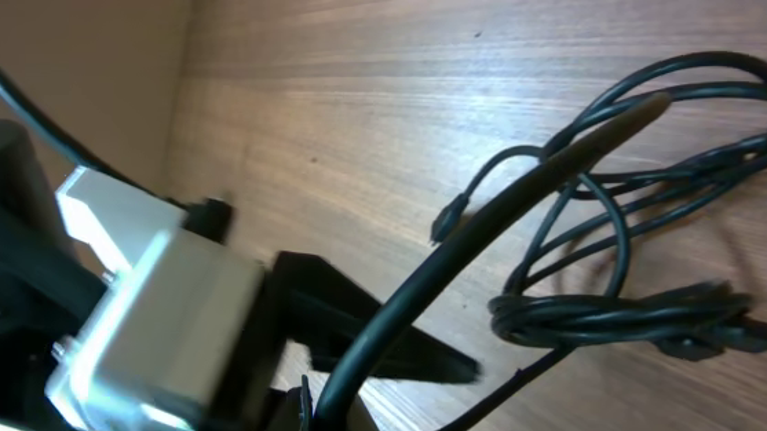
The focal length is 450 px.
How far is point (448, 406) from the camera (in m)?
0.347
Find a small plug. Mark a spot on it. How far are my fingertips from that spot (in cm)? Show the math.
Where the fingertips would meet: pixel (325, 410), depth ≈ 9.5 cm
Small plug: pixel (448, 215), depth ≈ 34.3 cm
Forward = object depth − fingertip depth = 34.3 − 9.5 = 24.8 cm
Right of the fingertips ≈ 9.4 cm
Down from the fingertips ≈ -5.9 cm
Distance = √(forward² + right² + down²) = √(24.8² + 9.4² + (-5.9)²) = 27.2 cm
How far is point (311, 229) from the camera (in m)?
0.474
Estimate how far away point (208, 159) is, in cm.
65.1
